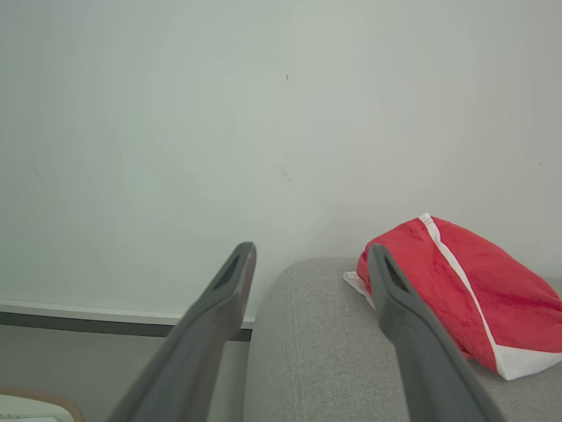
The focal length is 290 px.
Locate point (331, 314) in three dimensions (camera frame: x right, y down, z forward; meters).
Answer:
(0.059, 0.126, 0.335)

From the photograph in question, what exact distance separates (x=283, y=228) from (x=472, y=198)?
16.25 inches

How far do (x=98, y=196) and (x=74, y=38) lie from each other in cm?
24.9

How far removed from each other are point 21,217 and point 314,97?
57.9 centimetres

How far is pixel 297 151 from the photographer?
53.1 cm

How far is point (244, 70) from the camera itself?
0.482 meters

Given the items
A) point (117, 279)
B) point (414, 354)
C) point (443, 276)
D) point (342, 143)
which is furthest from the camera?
point (117, 279)

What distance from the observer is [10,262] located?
0.601 meters

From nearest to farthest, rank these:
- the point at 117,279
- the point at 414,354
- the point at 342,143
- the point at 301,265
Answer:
the point at 414,354, the point at 301,265, the point at 342,143, the point at 117,279

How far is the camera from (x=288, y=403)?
0.255 metres

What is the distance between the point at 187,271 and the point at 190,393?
0.597 metres

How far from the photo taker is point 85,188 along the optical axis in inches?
21.62

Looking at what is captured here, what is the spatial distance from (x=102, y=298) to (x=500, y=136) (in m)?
0.895

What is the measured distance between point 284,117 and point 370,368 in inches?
16.17

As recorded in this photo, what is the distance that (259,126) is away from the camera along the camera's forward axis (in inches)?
20.28

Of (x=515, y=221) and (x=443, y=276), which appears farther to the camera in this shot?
(x=515, y=221)

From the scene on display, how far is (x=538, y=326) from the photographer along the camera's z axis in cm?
25.9

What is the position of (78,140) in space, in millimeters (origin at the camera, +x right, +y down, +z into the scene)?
(-339, -117, 518)

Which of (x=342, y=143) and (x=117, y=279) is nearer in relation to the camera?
(x=342, y=143)

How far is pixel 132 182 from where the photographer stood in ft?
1.794

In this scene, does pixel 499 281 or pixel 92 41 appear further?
pixel 92 41

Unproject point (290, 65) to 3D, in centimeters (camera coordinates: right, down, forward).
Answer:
(1.6, -23.6, 48.0)

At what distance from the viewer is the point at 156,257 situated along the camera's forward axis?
0.606 meters
